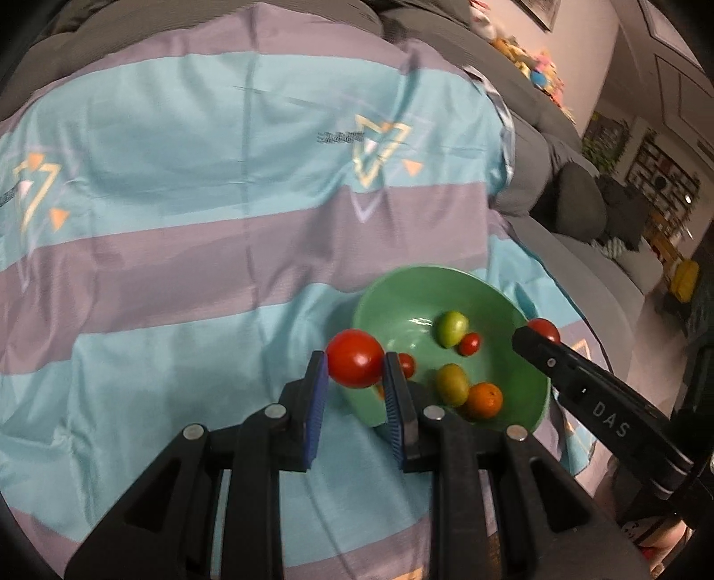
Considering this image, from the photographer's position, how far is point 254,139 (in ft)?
1.022

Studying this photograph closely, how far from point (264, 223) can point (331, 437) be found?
0.296 m

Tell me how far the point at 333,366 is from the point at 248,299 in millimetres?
190

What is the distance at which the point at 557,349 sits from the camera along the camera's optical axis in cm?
12.2

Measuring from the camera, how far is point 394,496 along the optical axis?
16.5 cm

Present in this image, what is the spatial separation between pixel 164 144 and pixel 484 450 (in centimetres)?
41.8

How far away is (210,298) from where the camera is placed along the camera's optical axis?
0.266 m

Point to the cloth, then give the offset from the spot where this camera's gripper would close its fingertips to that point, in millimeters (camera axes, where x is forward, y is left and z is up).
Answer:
[223,179], offset (191, 184, 190)

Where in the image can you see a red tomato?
(356,357)

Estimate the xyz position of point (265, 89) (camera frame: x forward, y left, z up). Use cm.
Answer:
(27.9, 12.5, 27.3)

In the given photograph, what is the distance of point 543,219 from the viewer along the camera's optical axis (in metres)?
0.879

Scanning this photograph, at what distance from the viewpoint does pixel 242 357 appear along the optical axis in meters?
0.255

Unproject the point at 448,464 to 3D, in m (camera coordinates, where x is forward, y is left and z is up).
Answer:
(0.057, -0.023, -0.044)

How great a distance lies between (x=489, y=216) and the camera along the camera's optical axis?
2.078 ft

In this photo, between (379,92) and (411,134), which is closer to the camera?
(379,92)

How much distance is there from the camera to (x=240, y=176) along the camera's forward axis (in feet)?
1.089

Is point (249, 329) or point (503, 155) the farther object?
point (503, 155)

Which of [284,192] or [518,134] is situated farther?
[518,134]

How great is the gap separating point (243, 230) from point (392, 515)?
375mm

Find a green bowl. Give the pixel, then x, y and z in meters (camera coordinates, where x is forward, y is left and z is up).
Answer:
[393, 295], at (0.287, -0.037, -0.003)
